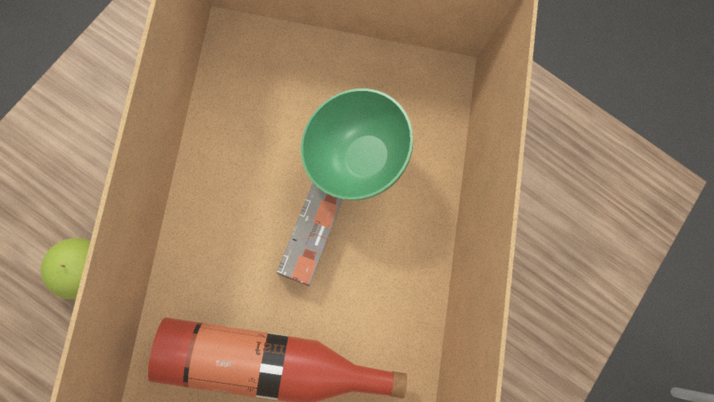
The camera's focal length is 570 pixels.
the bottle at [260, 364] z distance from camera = 65.3 cm
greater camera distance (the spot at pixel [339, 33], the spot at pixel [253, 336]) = the spot at pixel [339, 33]
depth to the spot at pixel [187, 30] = 71.0 cm
